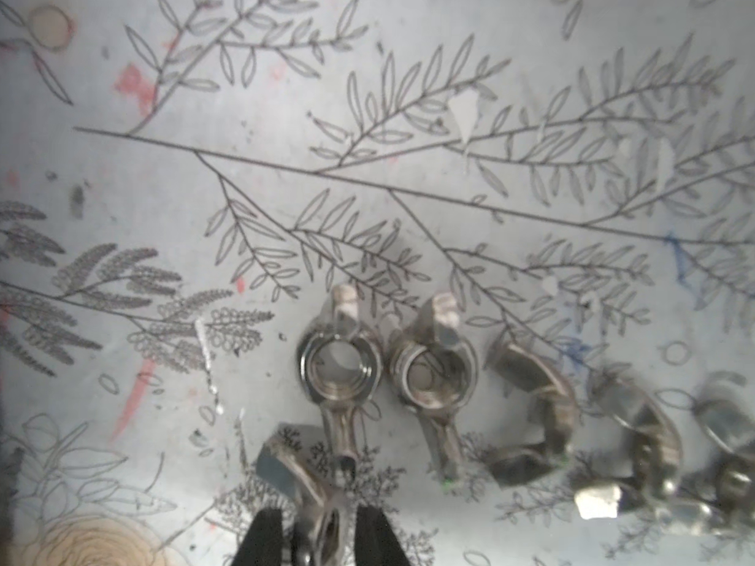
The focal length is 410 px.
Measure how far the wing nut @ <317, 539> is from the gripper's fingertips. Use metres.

0.002

